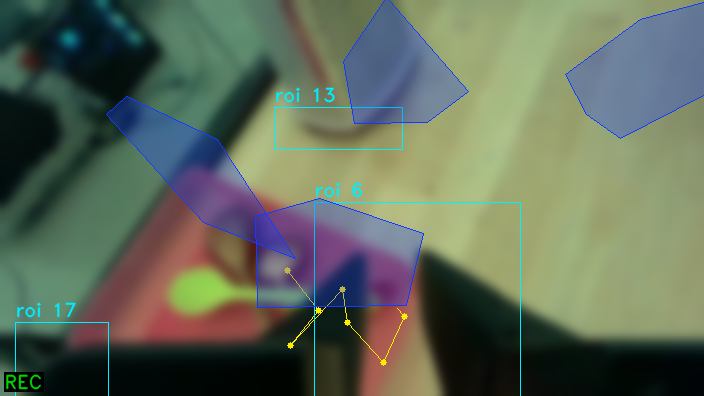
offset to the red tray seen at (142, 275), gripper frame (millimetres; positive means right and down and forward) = (-235, 145, 226)
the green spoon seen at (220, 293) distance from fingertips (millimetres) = 269
